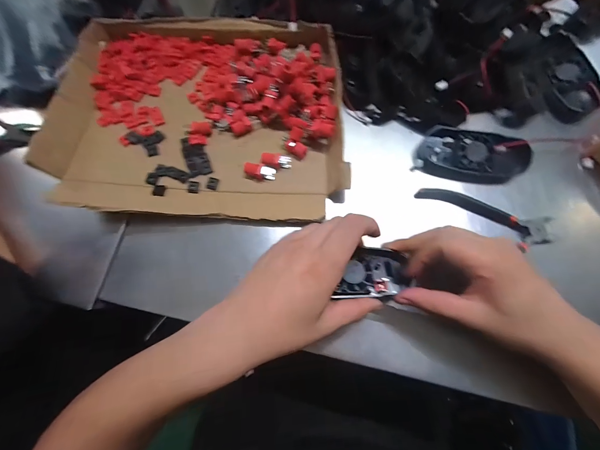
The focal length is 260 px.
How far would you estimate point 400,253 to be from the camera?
0.253 m

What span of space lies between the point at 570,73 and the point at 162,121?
513 mm

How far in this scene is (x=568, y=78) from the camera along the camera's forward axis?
1.042 feet

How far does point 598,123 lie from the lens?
30.9 centimetres

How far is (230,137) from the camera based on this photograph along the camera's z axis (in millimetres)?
323

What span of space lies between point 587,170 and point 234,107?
1.389 ft

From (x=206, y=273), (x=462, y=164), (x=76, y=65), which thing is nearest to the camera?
(x=462, y=164)

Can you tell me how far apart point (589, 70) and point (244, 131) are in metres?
0.426

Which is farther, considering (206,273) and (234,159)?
(206,273)

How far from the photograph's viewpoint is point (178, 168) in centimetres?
30.6

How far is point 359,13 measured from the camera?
1.064ft

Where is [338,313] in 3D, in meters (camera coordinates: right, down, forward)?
(0.032, 0.074, 0.214)

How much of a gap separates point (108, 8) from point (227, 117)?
0.271 metres

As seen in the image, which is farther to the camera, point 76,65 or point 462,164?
point 76,65

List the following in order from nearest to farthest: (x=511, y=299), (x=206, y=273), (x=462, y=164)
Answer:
(x=511, y=299) < (x=462, y=164) < (x=206, y=273)

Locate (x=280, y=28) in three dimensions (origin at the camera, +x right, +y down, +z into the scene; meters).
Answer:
(-0.025, -0.253, 0.334)

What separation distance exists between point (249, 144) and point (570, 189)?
15.00 inches

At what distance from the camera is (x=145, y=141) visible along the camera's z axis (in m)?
0.317

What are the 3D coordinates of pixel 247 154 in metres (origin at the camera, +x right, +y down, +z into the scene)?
(-0.065, -0.088, 0.319)

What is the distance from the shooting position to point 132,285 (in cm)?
37.6

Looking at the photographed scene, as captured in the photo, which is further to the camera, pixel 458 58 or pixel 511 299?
pixel 458 58

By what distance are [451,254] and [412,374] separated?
5.13 inches

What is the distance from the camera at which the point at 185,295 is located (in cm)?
45.9
